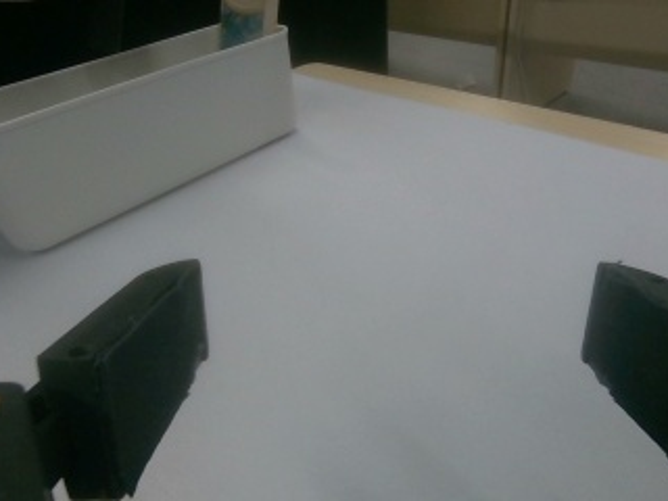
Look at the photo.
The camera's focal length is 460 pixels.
(1) Need to know if point (241, 115) is further from the camera than point (472, 184).
1. Yes
2. No
Solution: 1. Yes
(2) Between point (287, 239) and point (493, 30), which is further from where the shot was taken?
1. point (287, 239)
2. point (493, 30)
Solution: 2. point (493, 30)
(3) Range to point (604, 312)?
1. 3.5 inches
2. 0.8 inches
3. 1.7 inches
4. 7.2 inches
Solution: 1. 3.5 inches
